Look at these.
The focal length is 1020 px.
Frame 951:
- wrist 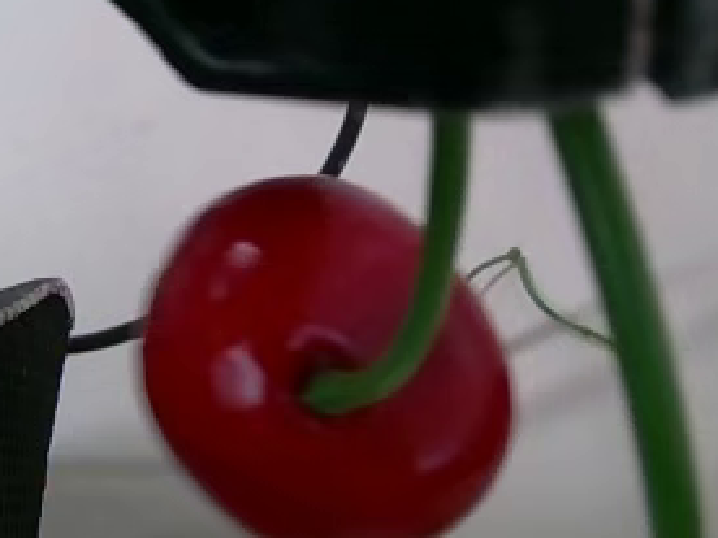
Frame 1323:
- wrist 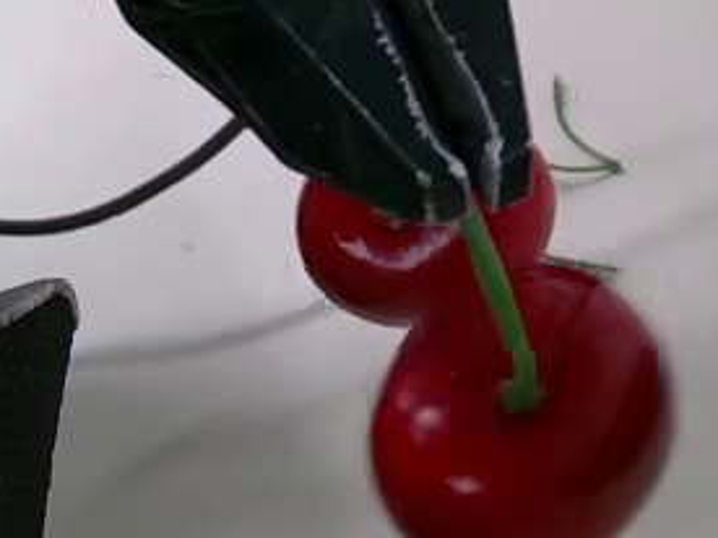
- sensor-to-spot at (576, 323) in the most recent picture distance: 100 mm
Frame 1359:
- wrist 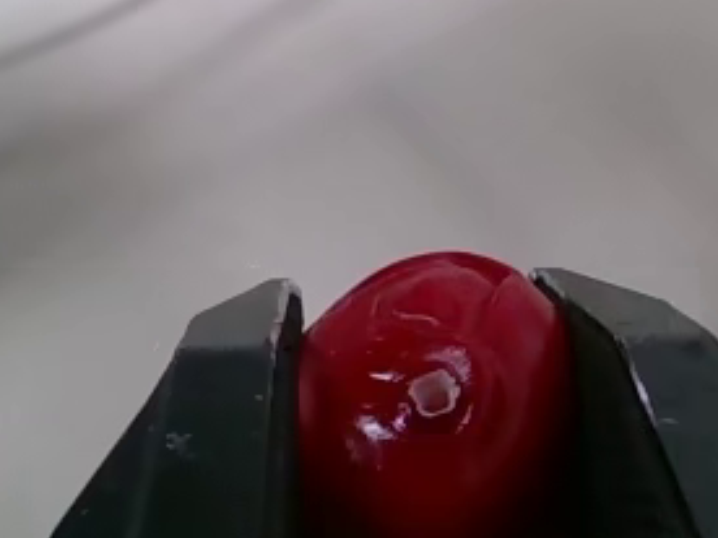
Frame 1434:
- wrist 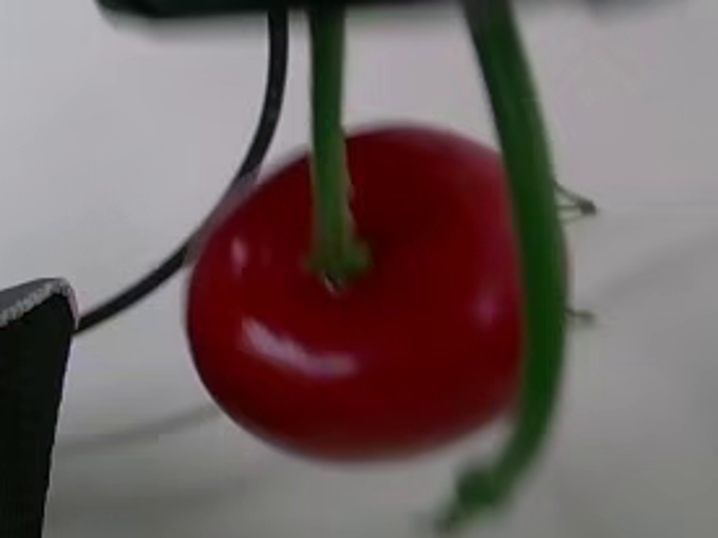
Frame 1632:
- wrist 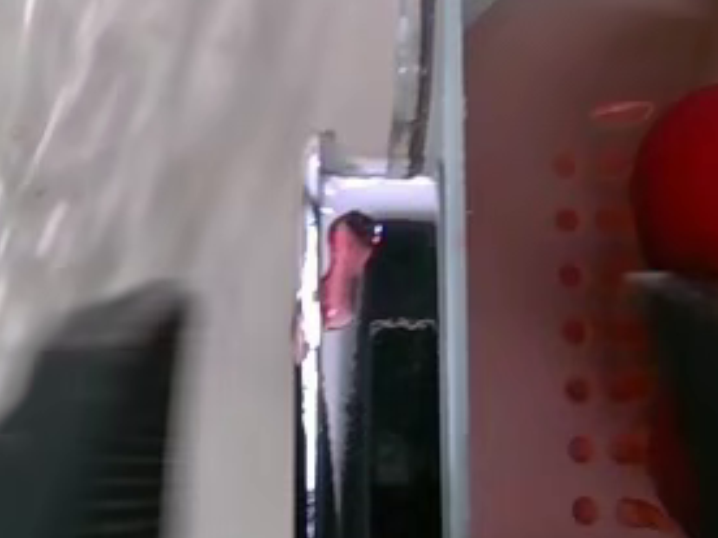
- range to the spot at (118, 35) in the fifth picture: 155 mm
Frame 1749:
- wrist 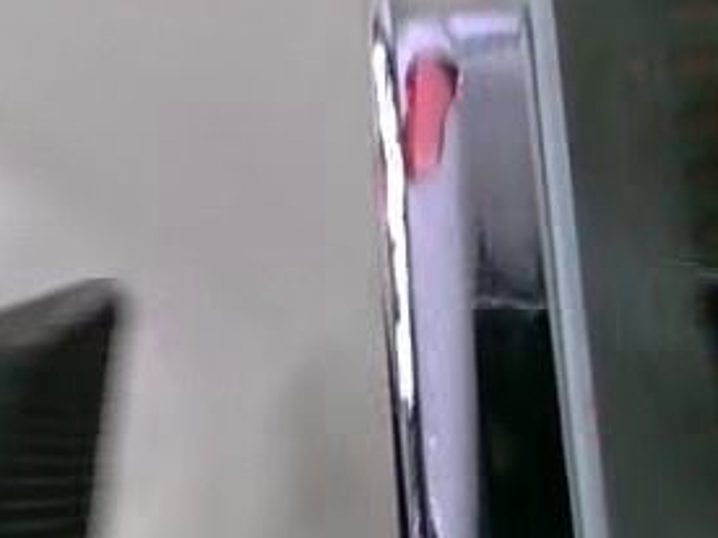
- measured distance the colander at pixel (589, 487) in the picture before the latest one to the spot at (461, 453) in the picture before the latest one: 51 mm
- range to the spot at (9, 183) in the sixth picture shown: 130 mm
